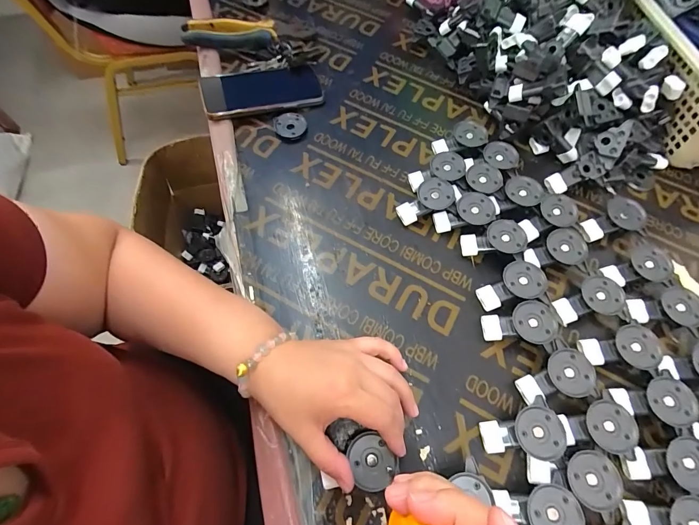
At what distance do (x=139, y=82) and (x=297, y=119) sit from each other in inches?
55.48

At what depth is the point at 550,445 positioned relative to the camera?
0.30 m

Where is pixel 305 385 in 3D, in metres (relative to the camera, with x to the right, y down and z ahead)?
(-0.035, 0.097, 0.274)

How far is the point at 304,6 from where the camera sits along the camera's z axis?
56.4 centimetres

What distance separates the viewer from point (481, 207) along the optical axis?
0.40 meters

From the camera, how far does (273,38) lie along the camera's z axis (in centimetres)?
50.8

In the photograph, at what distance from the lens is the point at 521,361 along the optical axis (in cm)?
35.8

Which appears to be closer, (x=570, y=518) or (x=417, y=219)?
(x=570, y=518)

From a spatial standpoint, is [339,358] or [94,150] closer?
[339,358]

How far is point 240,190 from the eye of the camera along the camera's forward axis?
427 mm

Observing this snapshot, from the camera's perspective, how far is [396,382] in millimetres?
307

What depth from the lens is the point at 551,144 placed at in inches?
17.63

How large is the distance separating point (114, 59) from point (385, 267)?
1.06 meters

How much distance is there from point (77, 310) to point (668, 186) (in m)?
0.69

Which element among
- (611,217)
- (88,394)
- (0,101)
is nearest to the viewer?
(88,394)

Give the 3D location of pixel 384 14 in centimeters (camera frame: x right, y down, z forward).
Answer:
(5.8, -41.3, 57.7)

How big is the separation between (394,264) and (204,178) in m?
0.57

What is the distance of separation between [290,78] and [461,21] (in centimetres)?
26.9

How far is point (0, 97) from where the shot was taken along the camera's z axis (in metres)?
1.25

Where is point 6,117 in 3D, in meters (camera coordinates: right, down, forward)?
(-1.241, -0.524, 1.248)

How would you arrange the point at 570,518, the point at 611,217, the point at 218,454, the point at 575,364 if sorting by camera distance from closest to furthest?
the point at 570,518
the point at 575,364
the point at 218,454
the point at 611,217

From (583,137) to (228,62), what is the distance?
502 millimetres

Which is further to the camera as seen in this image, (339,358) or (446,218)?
(446,218)
